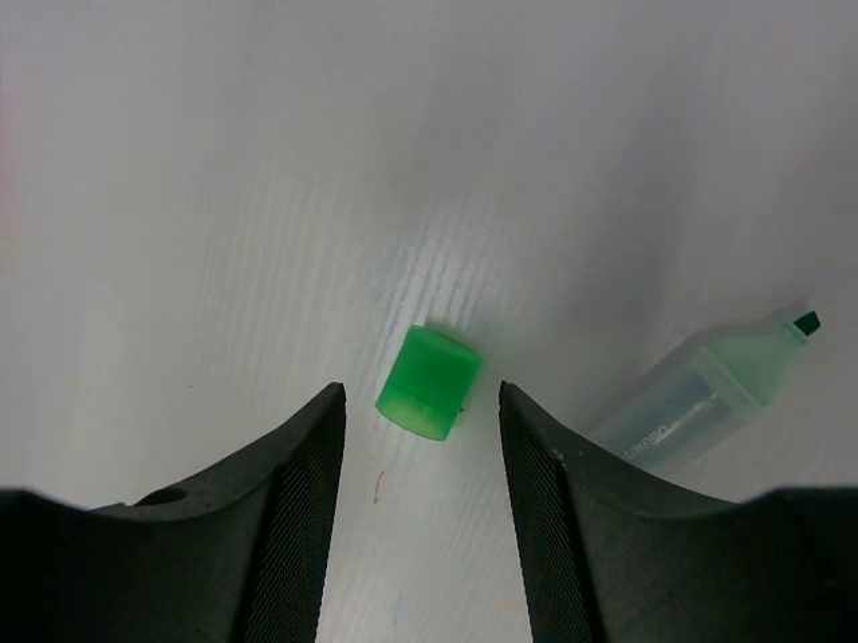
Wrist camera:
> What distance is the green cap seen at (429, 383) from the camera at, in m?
0.166 m.
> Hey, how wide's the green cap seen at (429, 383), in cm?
2.6 cm.
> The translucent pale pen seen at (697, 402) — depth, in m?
0.147 m.
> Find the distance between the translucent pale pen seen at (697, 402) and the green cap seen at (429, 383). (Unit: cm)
7.8 cm.
